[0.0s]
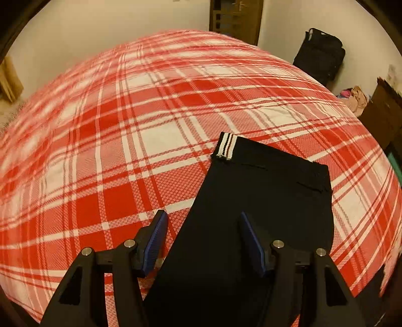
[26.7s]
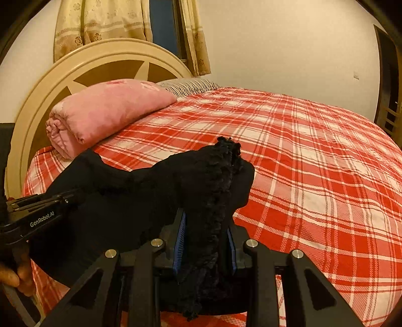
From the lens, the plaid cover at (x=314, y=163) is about 0.291 m away.
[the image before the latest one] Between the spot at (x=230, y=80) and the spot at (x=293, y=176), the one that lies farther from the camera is the spot at (x=230, y=80).
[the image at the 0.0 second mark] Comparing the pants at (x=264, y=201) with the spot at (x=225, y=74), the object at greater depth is the spot at (x=225, y=74).
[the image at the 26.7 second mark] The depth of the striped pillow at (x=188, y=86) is 0.941 m.
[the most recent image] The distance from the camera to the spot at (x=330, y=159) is 0.297 m.
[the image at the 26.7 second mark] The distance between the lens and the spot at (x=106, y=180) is 0.172 m.
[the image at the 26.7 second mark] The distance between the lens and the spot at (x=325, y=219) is 0.180 m.
